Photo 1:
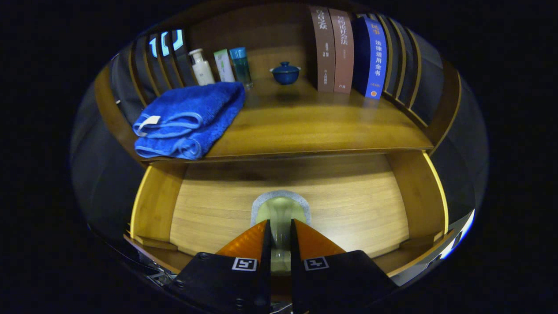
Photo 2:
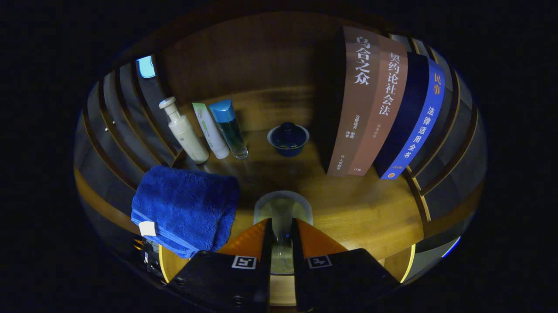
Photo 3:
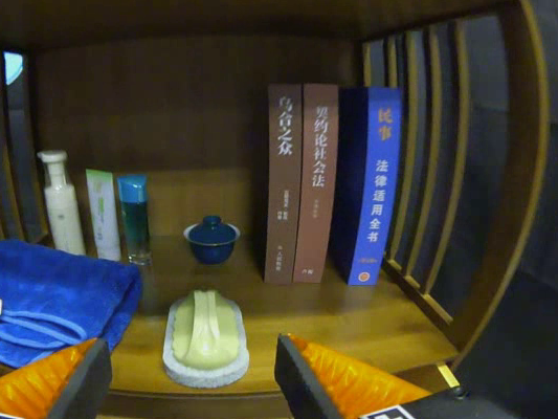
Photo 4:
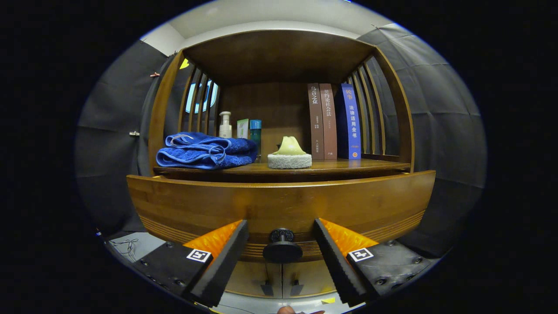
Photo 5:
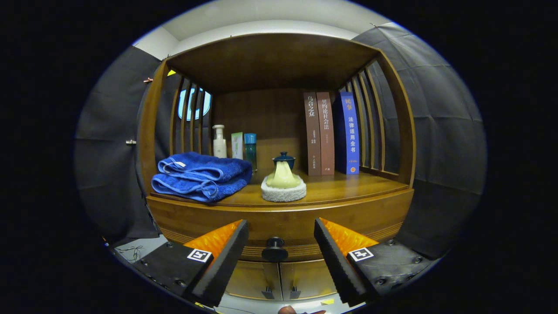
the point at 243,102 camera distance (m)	0.501
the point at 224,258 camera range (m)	0.068
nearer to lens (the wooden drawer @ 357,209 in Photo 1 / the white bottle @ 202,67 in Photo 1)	wooden drawer
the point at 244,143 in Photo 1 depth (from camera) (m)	0.178
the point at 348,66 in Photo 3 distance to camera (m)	0.494
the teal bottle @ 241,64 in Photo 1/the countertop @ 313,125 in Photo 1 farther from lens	teal bottle
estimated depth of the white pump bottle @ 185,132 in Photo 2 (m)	0.220
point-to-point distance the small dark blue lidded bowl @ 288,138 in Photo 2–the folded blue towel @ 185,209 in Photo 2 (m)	0.205
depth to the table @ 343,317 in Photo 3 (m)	0.356
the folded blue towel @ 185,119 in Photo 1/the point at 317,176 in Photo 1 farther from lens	point at 317,176 in Photo 1
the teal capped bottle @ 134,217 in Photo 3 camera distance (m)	0.409
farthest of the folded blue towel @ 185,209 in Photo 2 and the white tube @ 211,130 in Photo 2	white tube
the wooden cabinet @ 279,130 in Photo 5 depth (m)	0.518
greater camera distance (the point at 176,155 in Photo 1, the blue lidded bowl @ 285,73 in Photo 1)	blue lidded bowl @ 285,73 in Photo 1
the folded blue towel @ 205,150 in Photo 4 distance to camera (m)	0.209
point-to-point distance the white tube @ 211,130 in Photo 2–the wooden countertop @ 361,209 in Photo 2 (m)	0.298
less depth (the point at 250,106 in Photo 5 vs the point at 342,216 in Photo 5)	point at 342,216 in Photo 5
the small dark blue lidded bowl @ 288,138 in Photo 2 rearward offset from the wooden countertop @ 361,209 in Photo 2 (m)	0.052
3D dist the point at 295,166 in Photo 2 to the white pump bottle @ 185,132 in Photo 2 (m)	0.224
